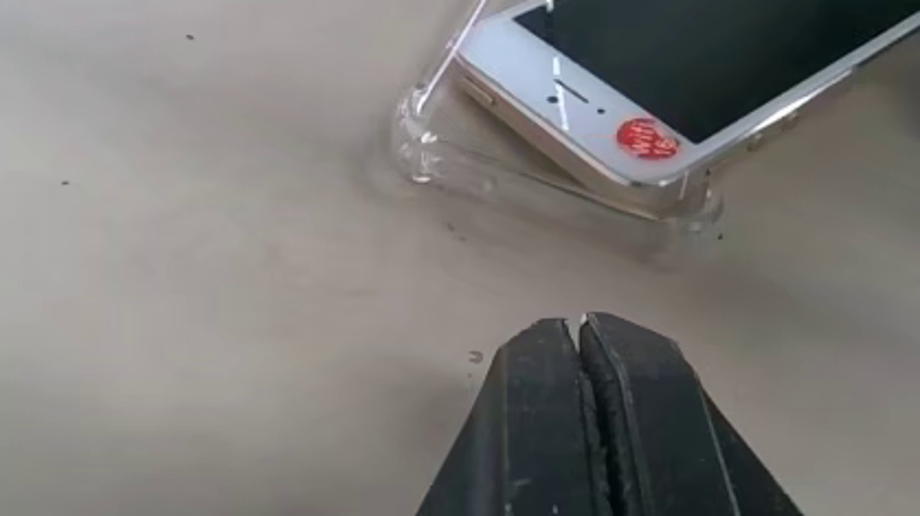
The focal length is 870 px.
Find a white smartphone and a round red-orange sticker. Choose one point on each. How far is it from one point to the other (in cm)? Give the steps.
White smartphone: pixel (699, 80), depth ≈ 16.3 cm
Round red-orange sticker: pixel (640, 135), depth ≈ 15.1 cm
Difference in the image plane ≈ 1.8 cm
Depth difference = 16.3 - 15.1 = 1.2 cm
Total distance = sqrt(difference in the image plane^2 + depth difference^2) = sqrt(1.8^2 + 1.2^2) = 2.2 cm
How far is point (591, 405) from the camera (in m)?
0.075
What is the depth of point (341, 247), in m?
0.138
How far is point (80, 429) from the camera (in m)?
0.113
